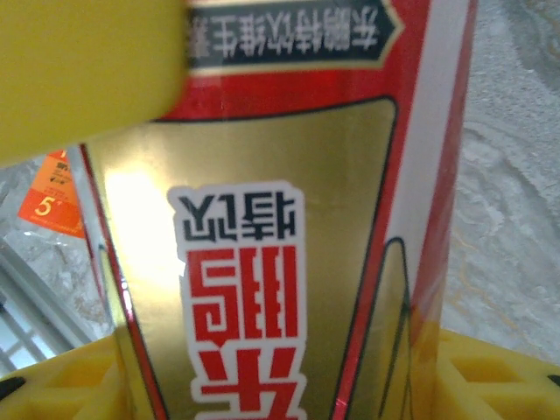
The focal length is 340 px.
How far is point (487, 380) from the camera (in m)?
0.069
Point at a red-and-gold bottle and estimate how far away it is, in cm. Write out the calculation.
Location: (280, 262)
Endpoints: (84, 210), (450, 210)
Apparent size = 450 - 84 = 366 px
True size ≈ 5.9 cm
Distance = focal length · true size / apparent size = 340 · 5.9 / 366 = 5.5 cm
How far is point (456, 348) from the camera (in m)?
0.073
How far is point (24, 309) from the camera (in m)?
0.329
